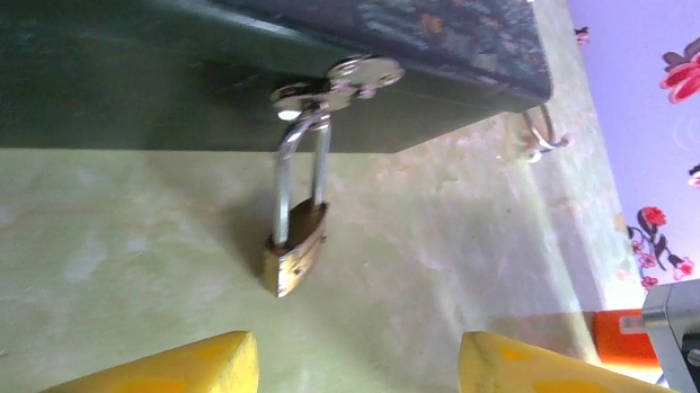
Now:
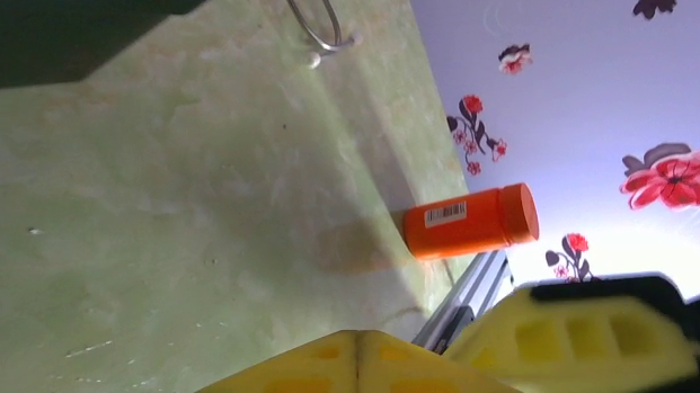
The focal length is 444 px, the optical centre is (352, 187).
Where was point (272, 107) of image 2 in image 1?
[501, 192]
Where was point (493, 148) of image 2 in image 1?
[676, 265]
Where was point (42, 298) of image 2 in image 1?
[366, 318]
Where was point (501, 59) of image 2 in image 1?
[691, 173]
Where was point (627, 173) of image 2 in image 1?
out of view
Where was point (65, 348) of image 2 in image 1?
[375, 364]
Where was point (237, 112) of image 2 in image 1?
[478, 192]
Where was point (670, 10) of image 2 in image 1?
out of view
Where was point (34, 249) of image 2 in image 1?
[364, 277]
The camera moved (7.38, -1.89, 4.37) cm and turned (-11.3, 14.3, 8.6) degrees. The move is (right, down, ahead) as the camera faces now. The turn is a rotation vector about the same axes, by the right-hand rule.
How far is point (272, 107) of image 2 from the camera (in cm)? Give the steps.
Match in image 1: (501, 192)
Lens distortion: small
Without the rotation = (501, 192) rotated by (11.3, -14.3, -8.6) degrees = (380, 92)
Parallax in x = 380 - 272 = 108 px
Pixels from centre = 380 - 352 = 28 px
Depth = (focal length · move right - pixels from centre · move ahead) / parallax = (444 · 7.38 - 28 · 4.37) / 108 = (3276.72 - 122.36) / 108 = 3154.36 / 108 = 29.2 cm
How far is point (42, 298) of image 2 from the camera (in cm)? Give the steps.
Match in image 1: (366, 318)
Lens distortion: small
Without the rotation = (366, 318) rotated by (11.3, -14.3, -8.6) degrees = (268, 233)
Parallax in x = 268 - 42 = 226 px
Pixels from centre = 268 - 352 = -84 px
Depth = (focal length · move right - pixels from centre · move ahead) / parallax = (444 · 7.38 - (-84) · 4.37) / 226 = (3276.72 - (-367.08)) / 226 = 3643.8 / 226 = 16.1 cm
